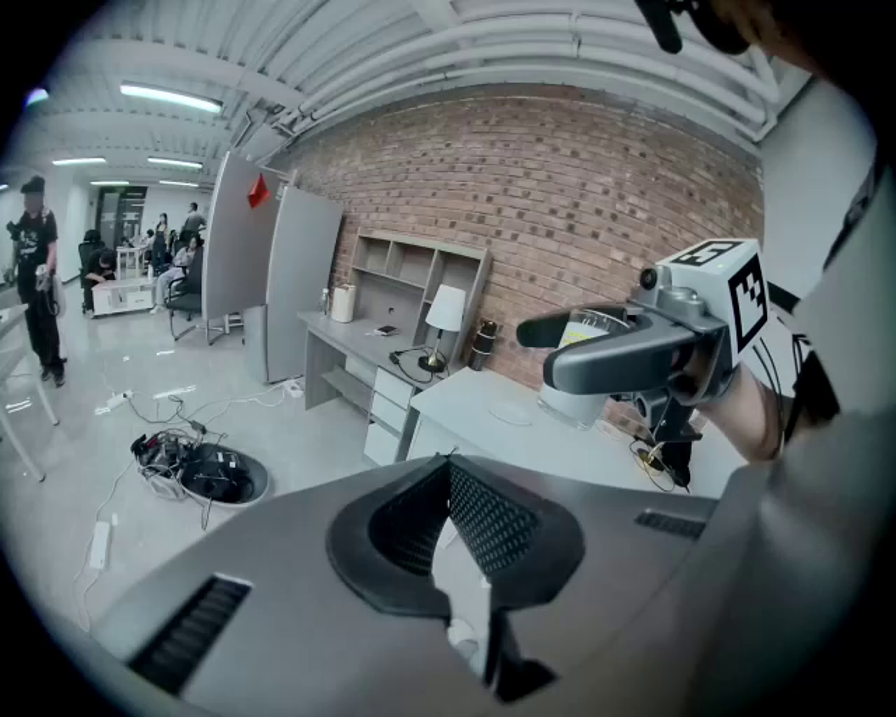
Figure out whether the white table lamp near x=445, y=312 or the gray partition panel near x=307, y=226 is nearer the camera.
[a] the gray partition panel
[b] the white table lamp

[b] the white table lamp

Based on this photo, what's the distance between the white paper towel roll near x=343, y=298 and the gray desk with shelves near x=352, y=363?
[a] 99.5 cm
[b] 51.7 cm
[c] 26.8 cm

[b] 51.7 cm

